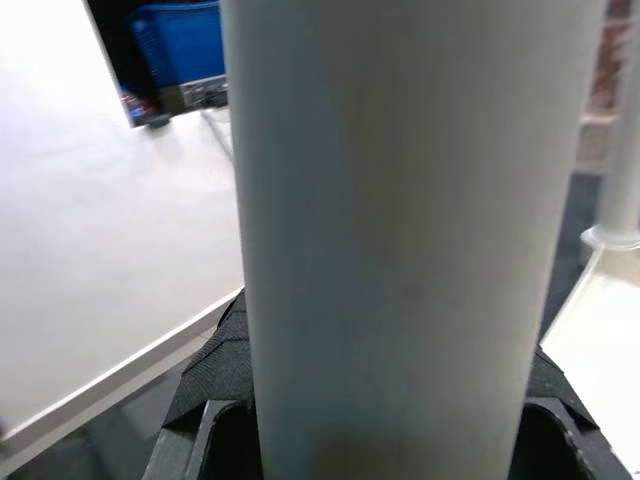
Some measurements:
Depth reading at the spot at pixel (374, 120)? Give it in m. about 0.05 m
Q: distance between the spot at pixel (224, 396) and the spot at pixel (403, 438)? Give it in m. about 0.03 m
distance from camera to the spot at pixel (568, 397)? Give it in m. about 0.07 m
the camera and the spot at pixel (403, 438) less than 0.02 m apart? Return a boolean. false
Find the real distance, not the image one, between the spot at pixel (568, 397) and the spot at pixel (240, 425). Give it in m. about 0.05 m
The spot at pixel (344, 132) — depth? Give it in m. about 0.05 m
